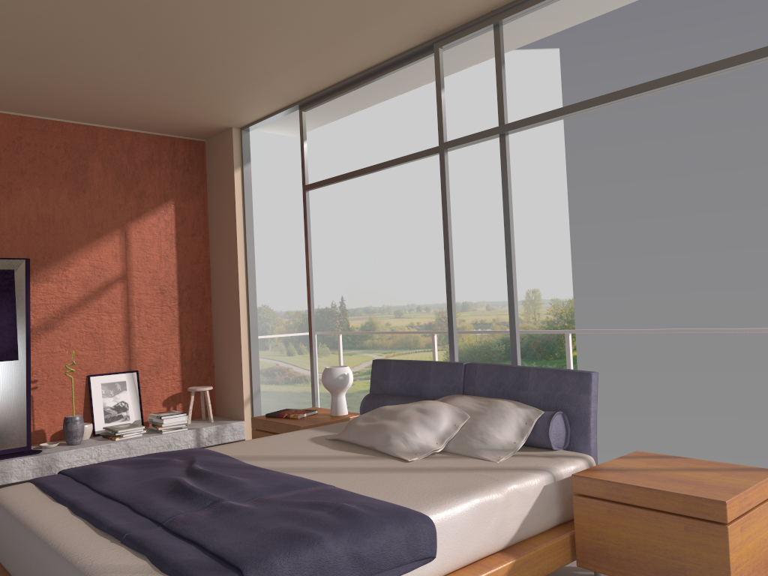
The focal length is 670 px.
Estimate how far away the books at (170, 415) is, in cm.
618.1
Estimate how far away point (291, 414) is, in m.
4.768
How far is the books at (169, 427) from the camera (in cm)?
615.8
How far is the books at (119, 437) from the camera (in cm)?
592.0
